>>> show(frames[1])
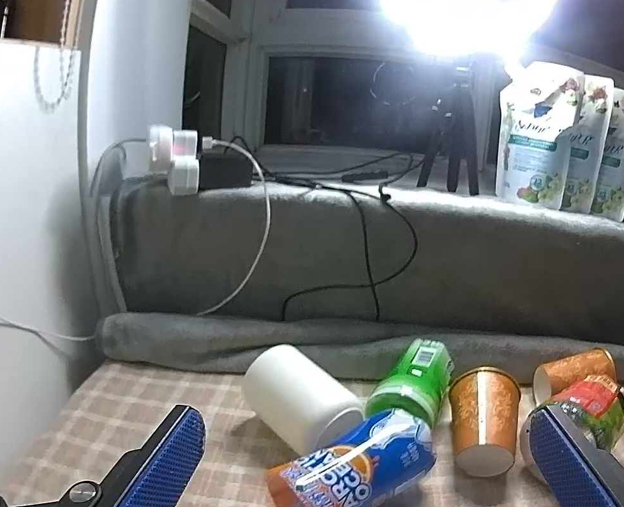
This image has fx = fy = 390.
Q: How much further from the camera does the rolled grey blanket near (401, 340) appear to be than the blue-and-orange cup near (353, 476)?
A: 19.0 cm.
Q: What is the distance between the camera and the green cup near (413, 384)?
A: 31.7 cm.
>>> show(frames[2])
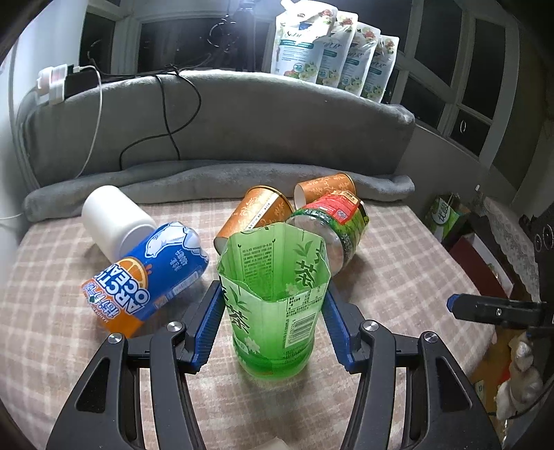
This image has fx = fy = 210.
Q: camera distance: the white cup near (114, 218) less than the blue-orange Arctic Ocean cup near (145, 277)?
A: No.
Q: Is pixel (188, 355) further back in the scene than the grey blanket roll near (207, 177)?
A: No.
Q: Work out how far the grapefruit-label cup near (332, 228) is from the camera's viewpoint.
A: 19.4 cm.
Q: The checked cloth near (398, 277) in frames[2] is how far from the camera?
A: 26.5 cm.
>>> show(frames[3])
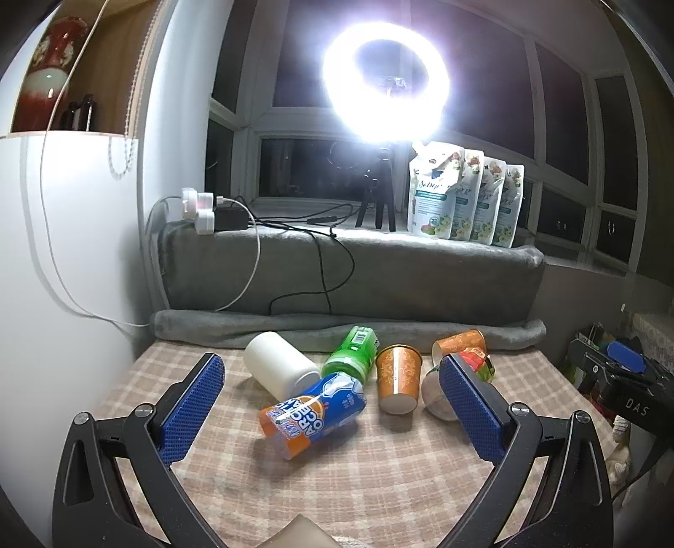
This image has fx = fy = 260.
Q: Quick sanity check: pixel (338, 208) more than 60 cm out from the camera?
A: Yes.
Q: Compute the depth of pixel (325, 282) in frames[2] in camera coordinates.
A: 10.0 cm.
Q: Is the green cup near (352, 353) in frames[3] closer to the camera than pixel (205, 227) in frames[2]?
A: No.
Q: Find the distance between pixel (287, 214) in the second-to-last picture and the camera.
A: 25.0 cm.
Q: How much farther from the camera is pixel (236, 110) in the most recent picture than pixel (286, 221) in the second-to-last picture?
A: 68.1 cm.
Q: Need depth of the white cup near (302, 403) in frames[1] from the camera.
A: 29.4 cm.
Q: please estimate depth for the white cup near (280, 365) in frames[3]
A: 31.1 cm.
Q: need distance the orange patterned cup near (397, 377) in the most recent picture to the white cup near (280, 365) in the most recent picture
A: 15.2 cm.
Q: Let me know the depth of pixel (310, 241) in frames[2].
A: 12.7 cm.
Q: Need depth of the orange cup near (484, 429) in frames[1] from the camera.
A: 26.8 cm.
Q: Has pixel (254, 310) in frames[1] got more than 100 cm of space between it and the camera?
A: No.
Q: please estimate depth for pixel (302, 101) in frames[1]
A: 114.6 cm.
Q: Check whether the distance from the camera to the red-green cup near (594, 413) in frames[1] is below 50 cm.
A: Yes.
